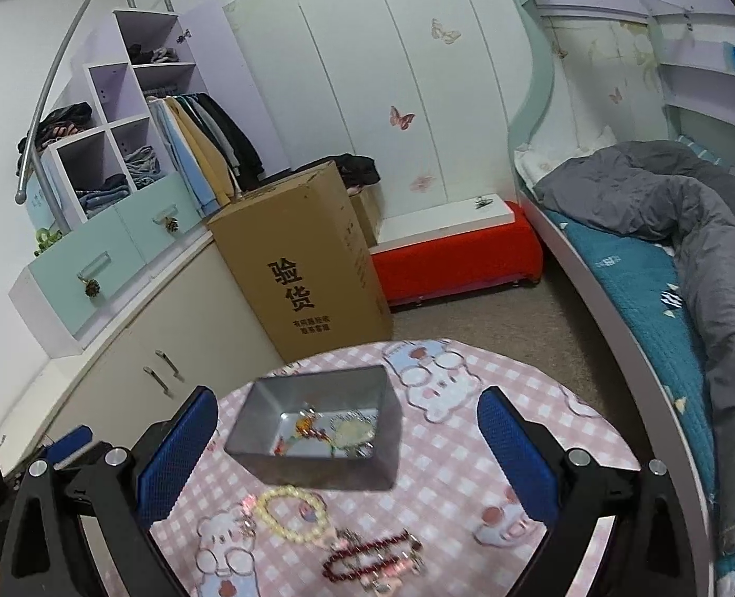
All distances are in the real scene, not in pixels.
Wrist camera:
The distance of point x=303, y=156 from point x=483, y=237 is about 972 millimetres.
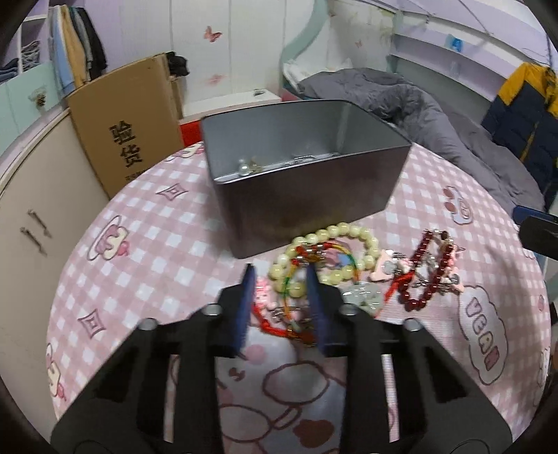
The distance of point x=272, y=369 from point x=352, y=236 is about 110 millimetres.
